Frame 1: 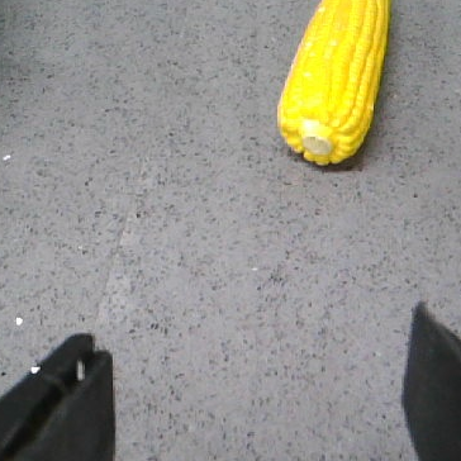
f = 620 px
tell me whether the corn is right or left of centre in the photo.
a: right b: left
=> a
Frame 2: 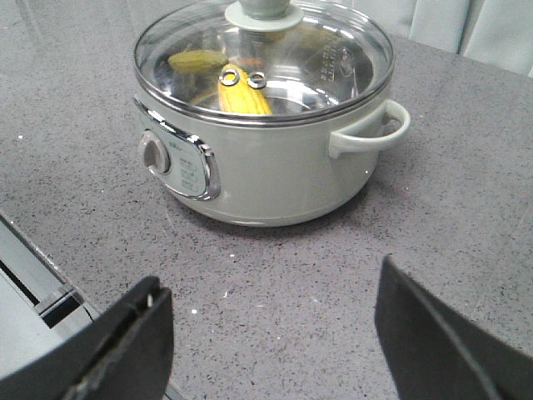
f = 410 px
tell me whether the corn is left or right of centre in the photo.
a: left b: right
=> a
